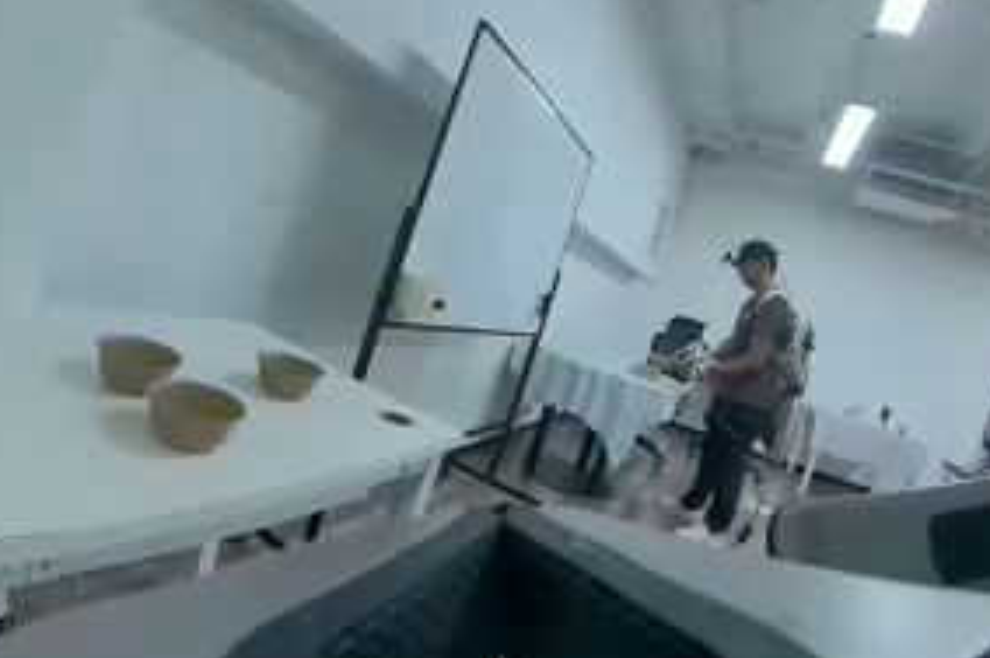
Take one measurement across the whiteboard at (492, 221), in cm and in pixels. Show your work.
Physical size ≈ 82.0 cm
Opposite edges: (459, 322), (537, 89)
Size in the image = √((537 − 459)² + (322 − 89)²) = 246 px
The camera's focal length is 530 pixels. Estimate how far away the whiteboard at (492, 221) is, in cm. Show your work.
Depth = focal length × physical size ÷ size in the image = 530 × 82.0 ÷ 246 = 176.7 cm
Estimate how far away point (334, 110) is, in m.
1.41
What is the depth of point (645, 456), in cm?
373.9
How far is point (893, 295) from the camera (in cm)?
419.8
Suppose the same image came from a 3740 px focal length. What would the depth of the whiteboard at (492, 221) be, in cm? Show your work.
Depth = focal length × physical size ÷ size in the image = 3740 × 82.0 ÷ 246 = 1246.7 cm
